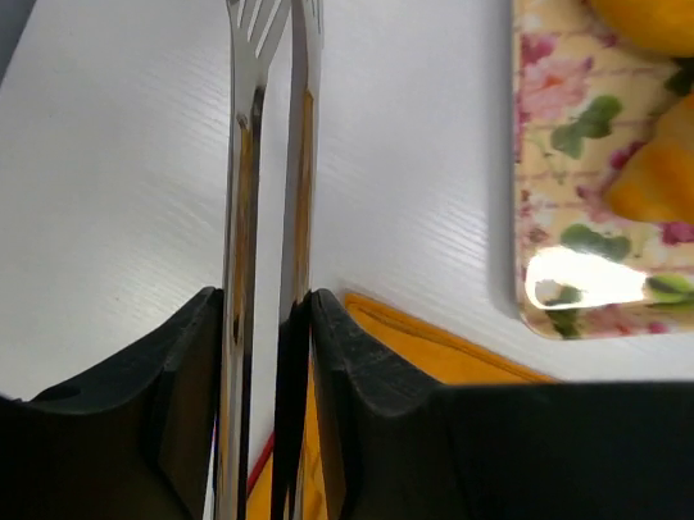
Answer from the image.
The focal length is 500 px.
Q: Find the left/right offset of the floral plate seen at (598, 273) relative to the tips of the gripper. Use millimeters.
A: right by 166 millimeters
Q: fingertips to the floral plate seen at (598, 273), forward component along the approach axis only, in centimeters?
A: around 6.5 centimeters
